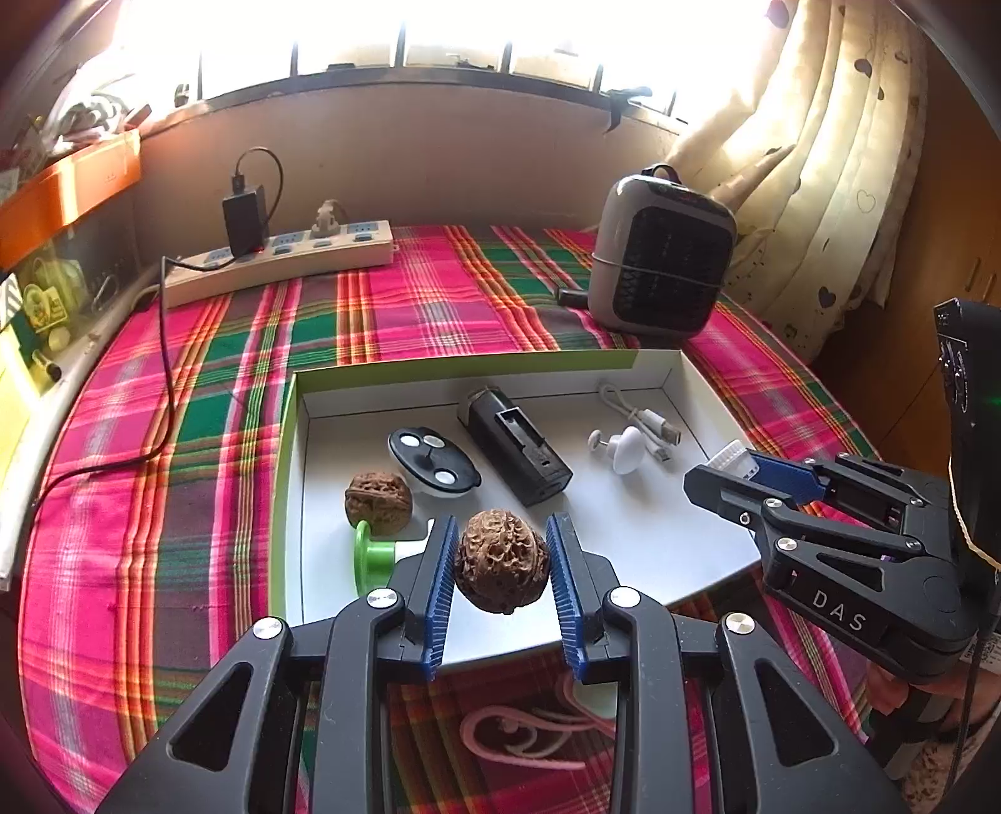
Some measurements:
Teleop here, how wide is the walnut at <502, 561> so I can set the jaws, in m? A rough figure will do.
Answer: ~0.03m
